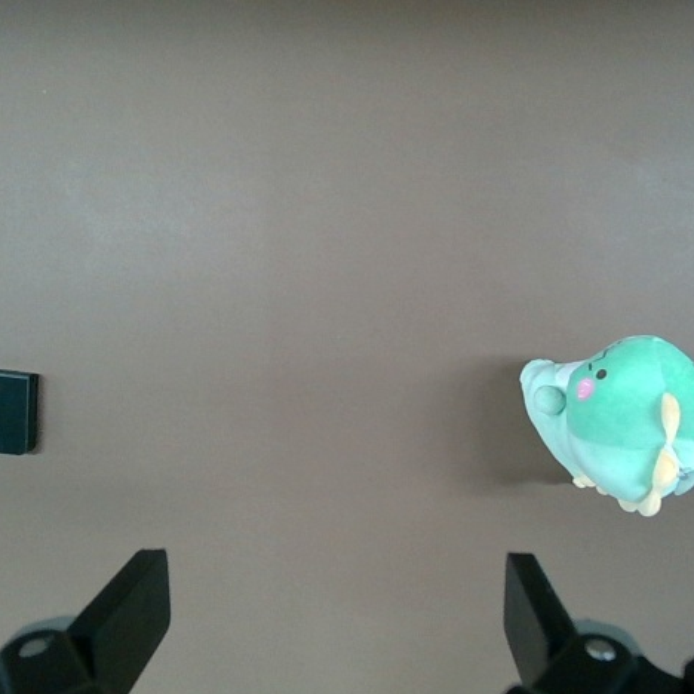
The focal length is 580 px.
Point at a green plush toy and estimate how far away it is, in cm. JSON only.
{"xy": [625, 415], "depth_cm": 40.6}
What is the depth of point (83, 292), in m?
0.574
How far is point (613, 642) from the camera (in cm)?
11.3
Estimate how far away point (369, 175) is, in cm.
55.6
